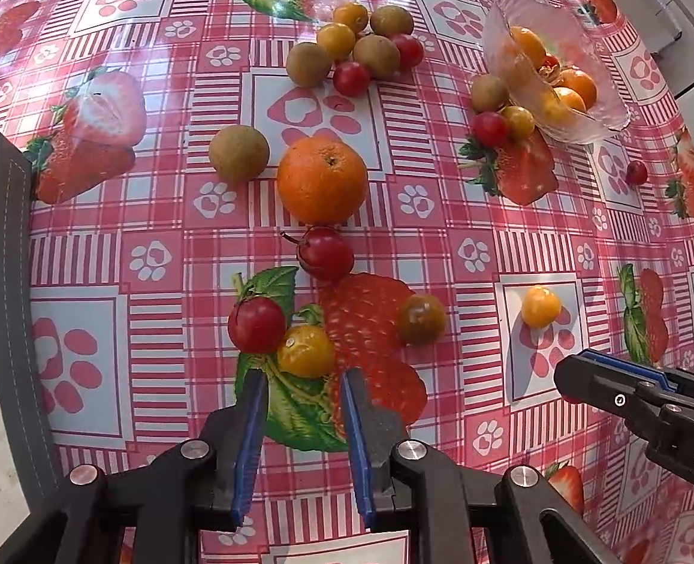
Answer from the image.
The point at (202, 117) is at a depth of 17 centimetres.
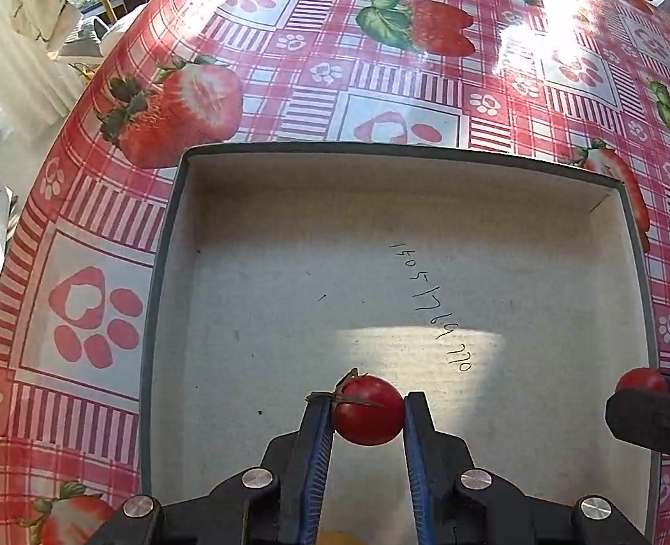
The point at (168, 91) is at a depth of 19 centimetres.
